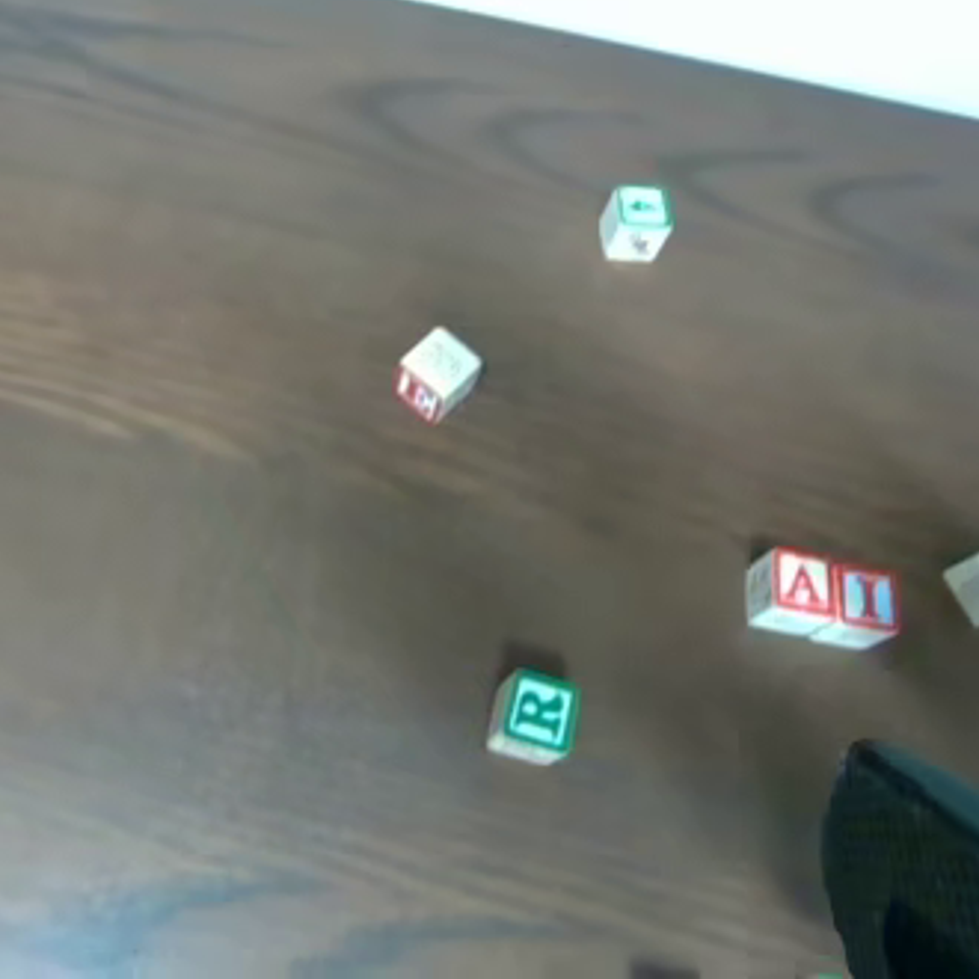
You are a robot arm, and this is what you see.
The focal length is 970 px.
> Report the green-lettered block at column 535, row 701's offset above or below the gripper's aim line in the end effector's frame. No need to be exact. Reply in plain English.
The up/down offset of the green-lettered block at column 535, row 701 from the tool axis, in gripper coordinates, is 20 centimeters down.
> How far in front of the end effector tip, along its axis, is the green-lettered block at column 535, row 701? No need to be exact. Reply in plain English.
Ignoring sideways offset, the green-lettered block at column 535, row 701 is ahead of the fingertips along the gripper's axis by 25 centimeters.
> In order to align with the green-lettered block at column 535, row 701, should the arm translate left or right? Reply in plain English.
The lateral correction needed for the green-lettered block at column 535, row 701 is to the right.
